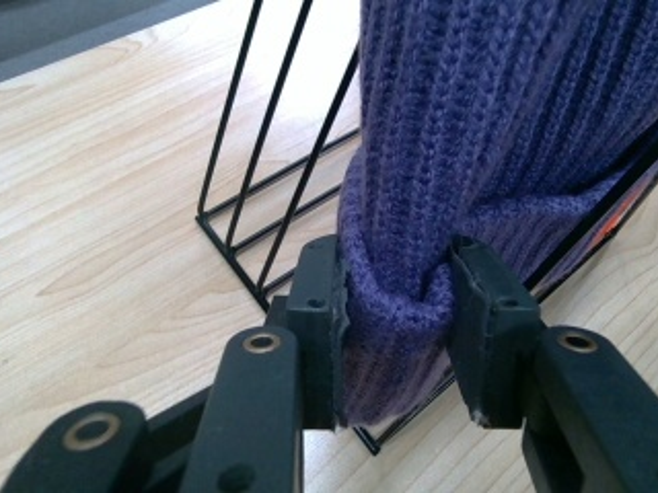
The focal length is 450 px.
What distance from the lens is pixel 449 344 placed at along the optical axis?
8.9 centimetres

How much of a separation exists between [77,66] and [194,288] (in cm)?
21.1

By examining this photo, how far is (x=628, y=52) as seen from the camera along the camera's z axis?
2.93 inches

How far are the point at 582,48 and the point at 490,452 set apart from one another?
7.06 inches

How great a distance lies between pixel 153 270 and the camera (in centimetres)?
24.3

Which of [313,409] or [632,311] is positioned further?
[632,311]

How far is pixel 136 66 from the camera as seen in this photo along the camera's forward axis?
33.1 cm

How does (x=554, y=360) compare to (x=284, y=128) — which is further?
(x=284, y=128)

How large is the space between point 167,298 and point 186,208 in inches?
2.29

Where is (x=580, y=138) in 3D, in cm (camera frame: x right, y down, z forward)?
(5.0, -2.1, 8.6)

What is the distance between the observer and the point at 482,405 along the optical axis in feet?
0.24

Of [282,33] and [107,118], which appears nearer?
[107,118]

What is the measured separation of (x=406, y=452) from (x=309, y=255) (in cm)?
14.4

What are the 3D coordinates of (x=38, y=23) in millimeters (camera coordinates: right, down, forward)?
(-848, -652, 1321)

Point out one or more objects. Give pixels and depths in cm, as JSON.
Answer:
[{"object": "cuff", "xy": [395, 309], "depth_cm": 8.6}]

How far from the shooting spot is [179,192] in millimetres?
271

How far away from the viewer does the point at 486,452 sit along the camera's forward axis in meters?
0.20

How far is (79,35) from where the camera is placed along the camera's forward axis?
1294 mm
